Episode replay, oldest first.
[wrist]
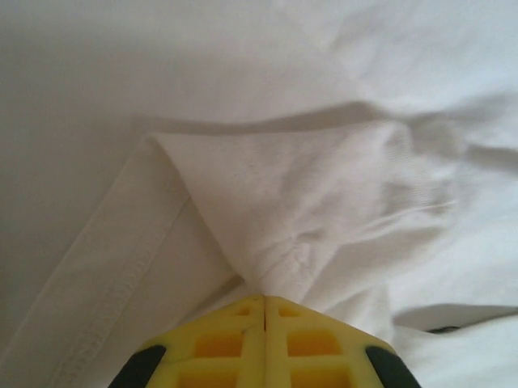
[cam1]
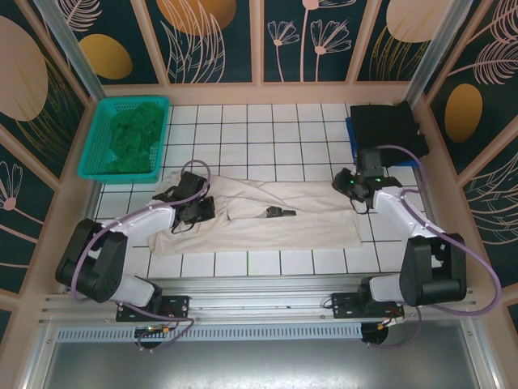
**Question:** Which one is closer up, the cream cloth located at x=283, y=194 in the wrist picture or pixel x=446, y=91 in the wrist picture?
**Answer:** cream cloth located at x=283, y=194 in the wrist picture

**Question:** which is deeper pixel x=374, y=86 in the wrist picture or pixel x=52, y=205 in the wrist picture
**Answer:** pixel x=374, y=86 in the wrist picture

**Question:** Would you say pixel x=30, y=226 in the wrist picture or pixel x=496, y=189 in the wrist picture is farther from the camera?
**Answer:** pixel x=496, y=189 in the wrist picture

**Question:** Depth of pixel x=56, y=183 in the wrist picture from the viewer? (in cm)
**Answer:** 9.8

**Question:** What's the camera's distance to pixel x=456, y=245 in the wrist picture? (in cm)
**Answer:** 14.0

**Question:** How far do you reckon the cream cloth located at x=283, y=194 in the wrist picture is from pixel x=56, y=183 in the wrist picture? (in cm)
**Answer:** 7.2

